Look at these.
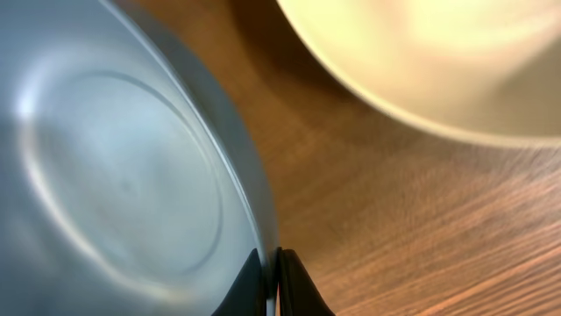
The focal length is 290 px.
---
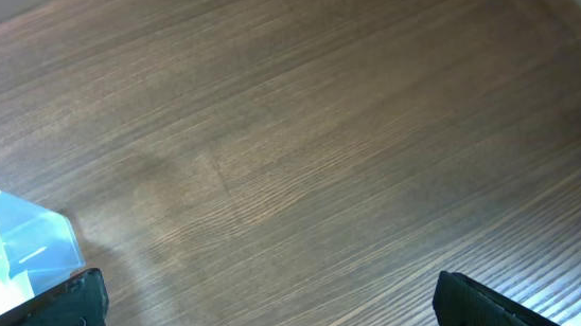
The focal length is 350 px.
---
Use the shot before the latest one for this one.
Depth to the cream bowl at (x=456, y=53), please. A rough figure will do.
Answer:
14 cm
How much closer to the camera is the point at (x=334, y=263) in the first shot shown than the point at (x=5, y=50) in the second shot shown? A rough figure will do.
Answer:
24 cm
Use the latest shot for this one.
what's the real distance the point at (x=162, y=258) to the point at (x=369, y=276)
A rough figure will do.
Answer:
21 cm
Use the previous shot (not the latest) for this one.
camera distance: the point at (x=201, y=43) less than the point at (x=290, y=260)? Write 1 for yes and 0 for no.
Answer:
0
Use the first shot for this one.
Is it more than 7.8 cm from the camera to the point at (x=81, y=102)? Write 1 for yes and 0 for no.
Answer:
1
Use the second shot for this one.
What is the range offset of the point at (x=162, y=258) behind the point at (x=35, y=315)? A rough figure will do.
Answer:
28 cm
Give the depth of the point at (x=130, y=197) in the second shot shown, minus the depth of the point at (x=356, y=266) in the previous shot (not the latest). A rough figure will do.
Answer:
19 cm
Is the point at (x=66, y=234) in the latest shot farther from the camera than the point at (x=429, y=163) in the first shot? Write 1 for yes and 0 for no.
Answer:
1
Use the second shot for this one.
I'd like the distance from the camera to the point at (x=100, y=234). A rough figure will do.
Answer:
36 cm
